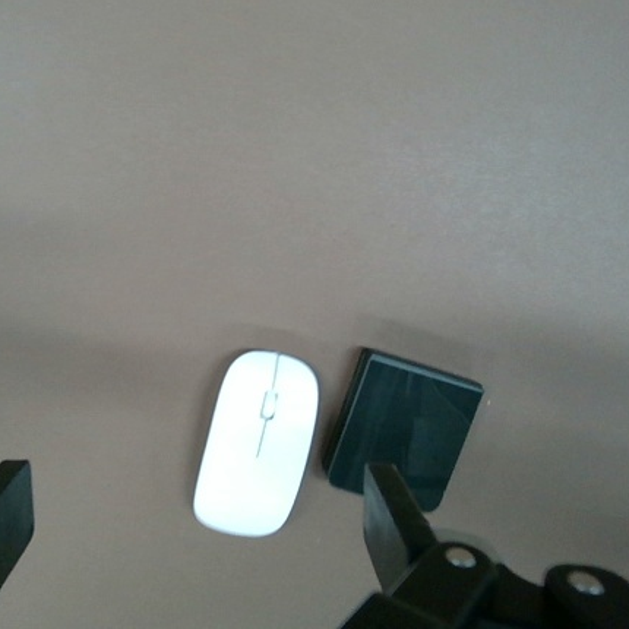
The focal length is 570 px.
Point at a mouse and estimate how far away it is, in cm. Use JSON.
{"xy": [264, 420], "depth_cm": 31.2}
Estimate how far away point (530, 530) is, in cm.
35.1
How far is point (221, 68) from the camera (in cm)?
31.0
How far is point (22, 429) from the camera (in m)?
0.33
